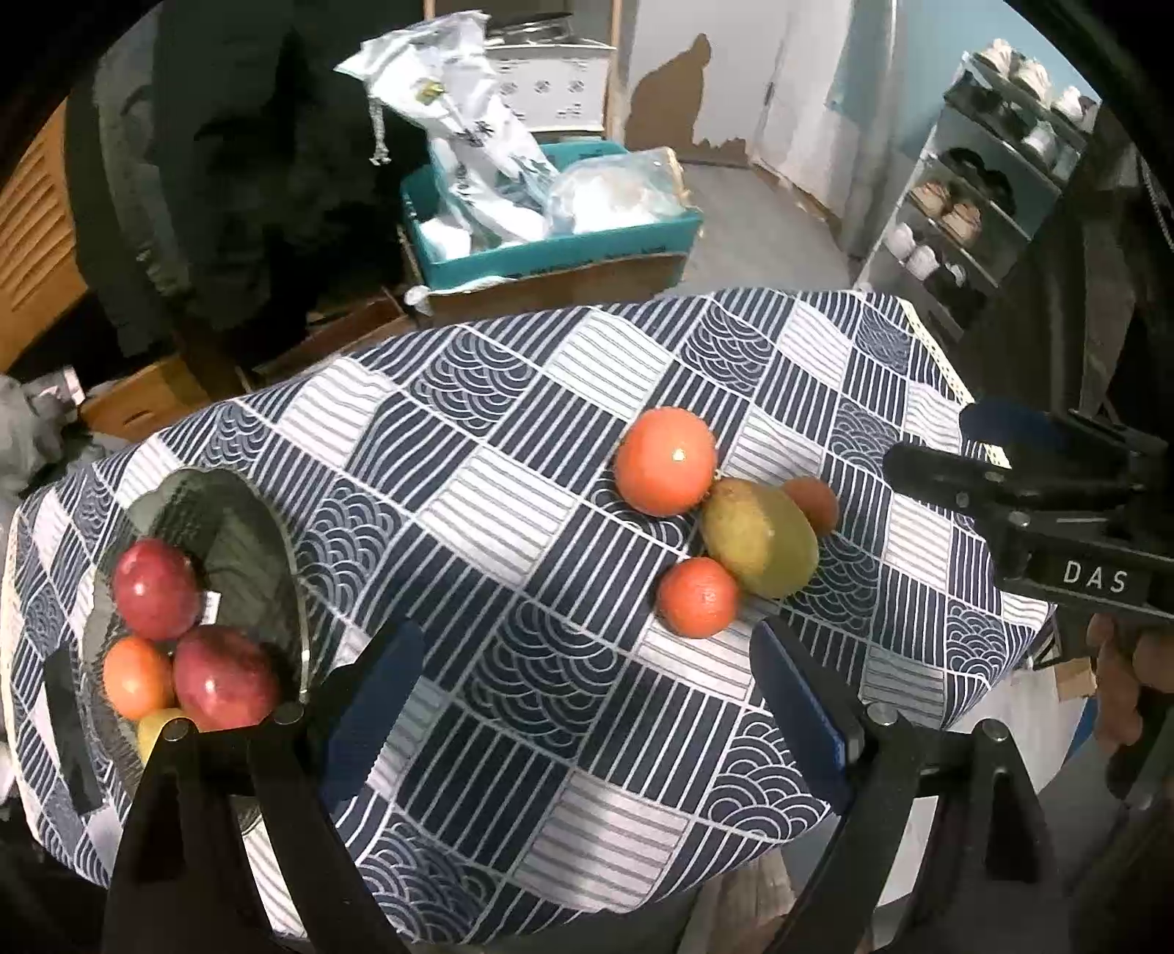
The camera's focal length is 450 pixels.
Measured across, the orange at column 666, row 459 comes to 5.7 cm.
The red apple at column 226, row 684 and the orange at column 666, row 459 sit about 26.8 cm from each other.
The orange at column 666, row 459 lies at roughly 24.4 cm from the camera.
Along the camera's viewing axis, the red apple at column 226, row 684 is 15.9 cm out.
